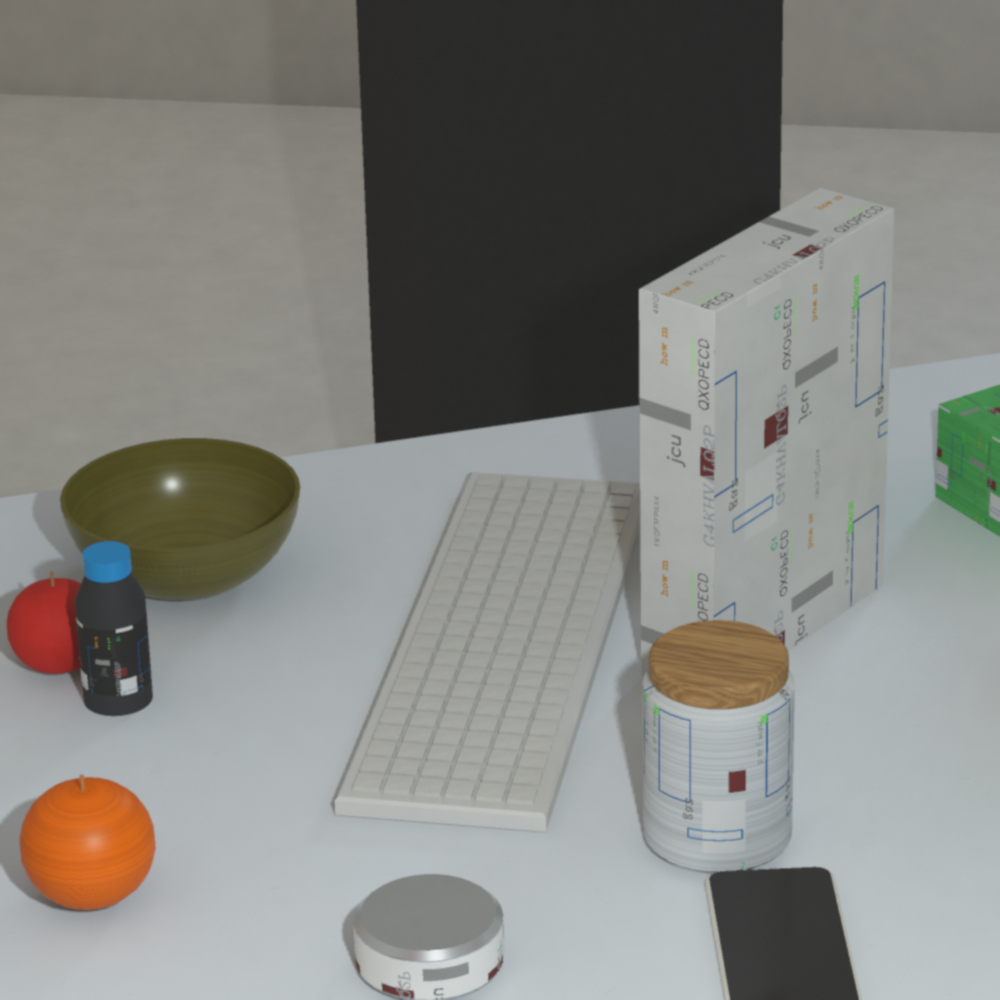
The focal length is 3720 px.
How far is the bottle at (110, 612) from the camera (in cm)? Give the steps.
True size ≈ 11.3 cm
Edge pixels: (105, 542), (119, 715)
Size in the image = sqrt((119 - 105)^2 + (715 - 542)^2) = 174 px
Depth = focal length * true size / size in the image = 3720 * 11.3 / 174 = 241.6 cm
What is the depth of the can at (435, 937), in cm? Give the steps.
True size ≈ 8.4 cm
Edge pixels: (354, 937), (503, 937)
Size in the image = 503 - 354 = 149 px
Depth = focal length * true size / size in the image = 3720 * 8.4 / 149 = 209.7 cm
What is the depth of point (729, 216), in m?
3.476
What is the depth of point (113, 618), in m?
2.340
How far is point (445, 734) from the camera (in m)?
2.312
